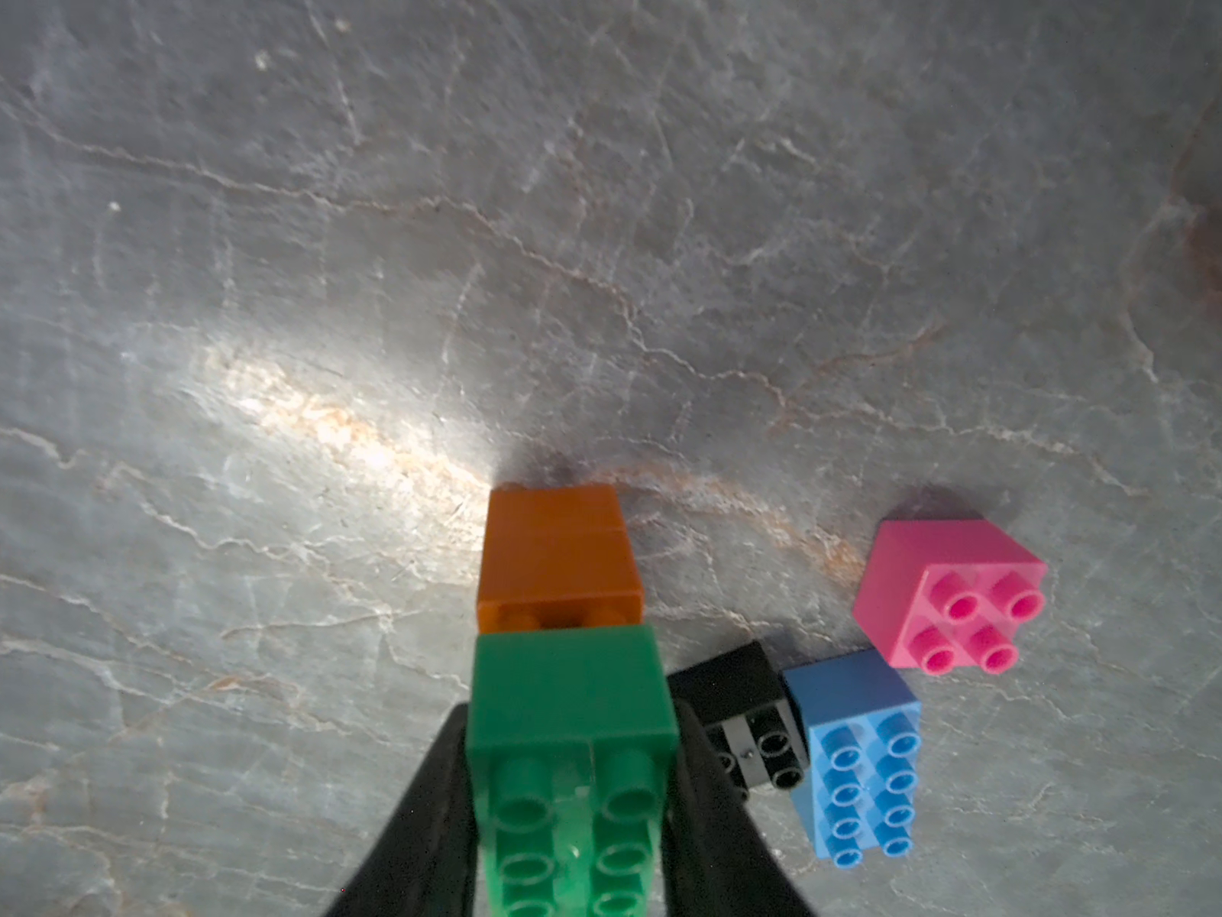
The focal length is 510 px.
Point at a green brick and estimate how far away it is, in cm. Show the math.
Location: (571, 717)
Edges: (470, 771), (669, 771)
Span in the image = 669 − 470 = 199 px
True span ≈ 3.0 cm
Depth = focal length × true span / span in the image = 510 × 3.0 / 199 = 7.7 cm
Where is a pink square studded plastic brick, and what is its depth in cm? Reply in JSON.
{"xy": [948, 590], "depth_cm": 12.4}
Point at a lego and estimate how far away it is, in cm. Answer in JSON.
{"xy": [851, 695], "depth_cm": 15.0}
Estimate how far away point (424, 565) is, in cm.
13.5
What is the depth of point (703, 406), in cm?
12.2
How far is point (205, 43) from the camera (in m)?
0.09
